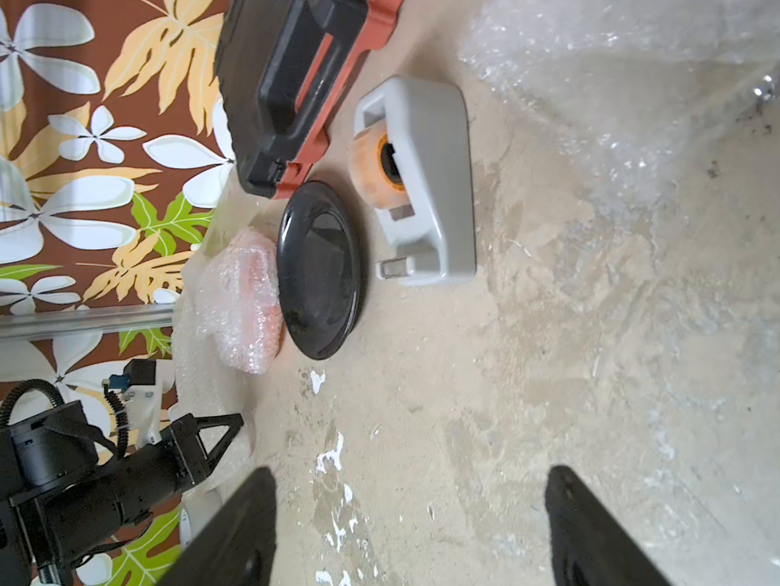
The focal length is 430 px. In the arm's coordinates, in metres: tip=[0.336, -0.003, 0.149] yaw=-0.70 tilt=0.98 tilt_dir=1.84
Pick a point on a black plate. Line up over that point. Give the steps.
Black plate: pixel (318, 241)
Where the gripper would land: (660, 383)
Gap right in the image ~ -0.285 m
Gap up in the image ~ 0.064 m
Image right, in the arm's axes = (cos(yaw), sin(yaw)) = (cos(-0.70), sin(-0.70)) = (0.765, -0.644)
Image up, in the arm's axes = (-sin(yaw), cos(yaw)) = (0.644, 0.765)
Move = gap right * image right + gap up * image up = -0.285 * (0.765, -0.644) + 0.064 * (0.644, 0.765) = (-0.177, 0.232) m
Target = tip + move = (0.336, -0.003) + (-0.177, 0.232) = (0.159, 0.229) m
Length of the move = sqrt((-0.177)**2 + 0.232**2) = 0.292 m
Lined up before the move (within 0.02 m)? 0.292 >= 0.02, so no
